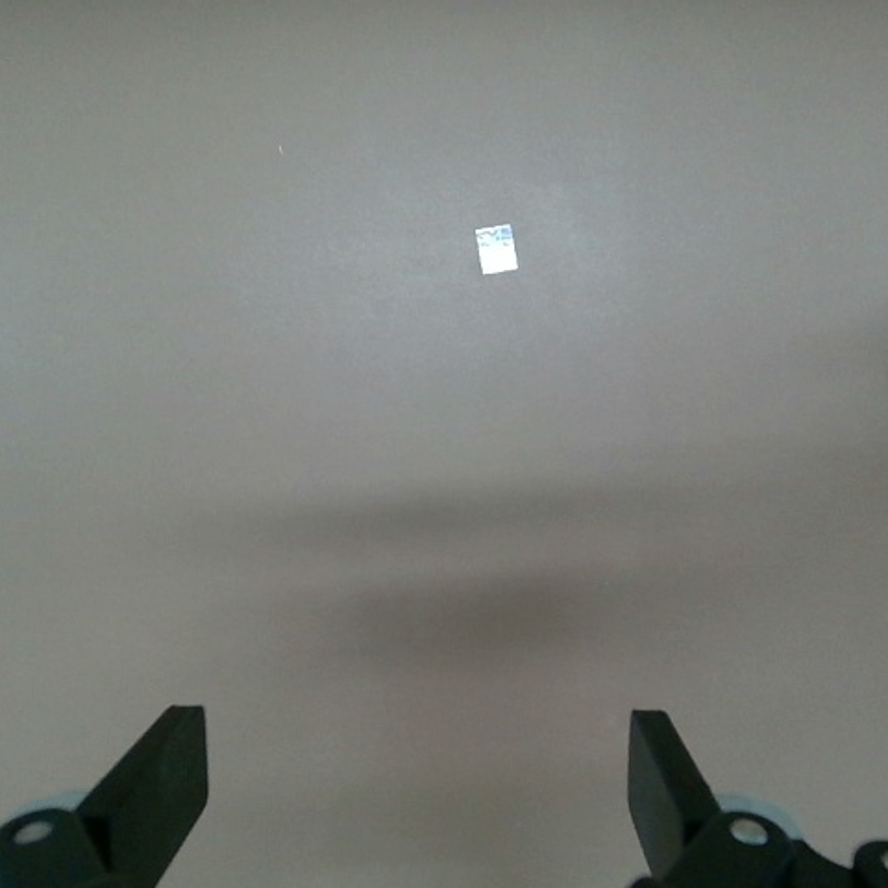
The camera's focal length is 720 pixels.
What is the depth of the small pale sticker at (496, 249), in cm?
48.0
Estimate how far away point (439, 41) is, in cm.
47.1
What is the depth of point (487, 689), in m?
0.528
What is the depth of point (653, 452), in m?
0.504
